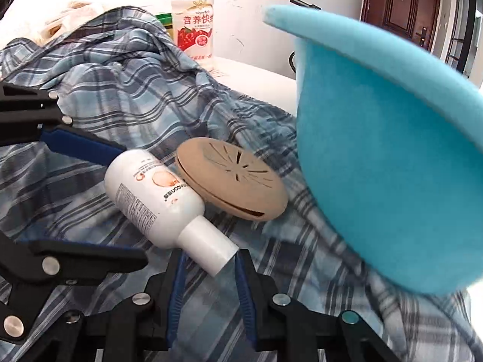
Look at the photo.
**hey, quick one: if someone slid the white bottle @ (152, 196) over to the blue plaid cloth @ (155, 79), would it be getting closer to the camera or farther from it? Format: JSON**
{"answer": "farther"}

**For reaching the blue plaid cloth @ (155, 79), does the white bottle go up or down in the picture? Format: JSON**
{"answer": "up"}

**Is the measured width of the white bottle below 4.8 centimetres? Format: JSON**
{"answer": true}

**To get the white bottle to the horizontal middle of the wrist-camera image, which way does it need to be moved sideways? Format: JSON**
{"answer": "right"}

